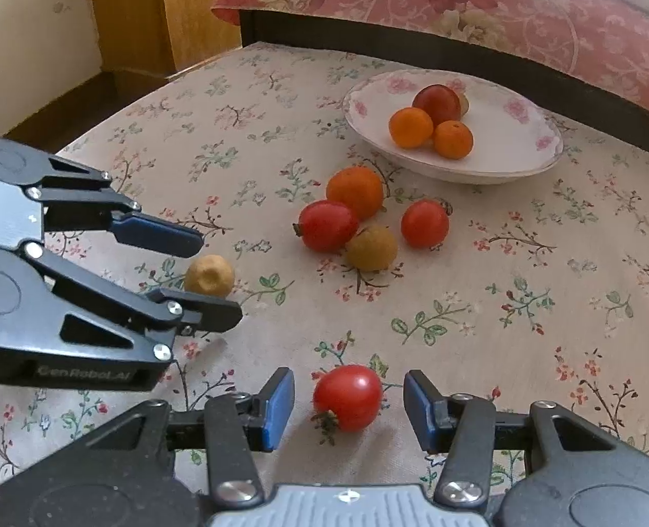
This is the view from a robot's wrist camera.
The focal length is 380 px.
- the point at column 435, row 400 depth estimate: 0.100 m
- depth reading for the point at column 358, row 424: 0.135 m
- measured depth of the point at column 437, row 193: 0.263 m
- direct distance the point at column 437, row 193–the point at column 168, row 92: 0.339 m
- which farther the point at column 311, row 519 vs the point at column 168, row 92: The point at column 168, row 92
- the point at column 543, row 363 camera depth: 0.172 m
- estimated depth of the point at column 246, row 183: 0.280 m
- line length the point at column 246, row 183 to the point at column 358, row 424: 0.202 m
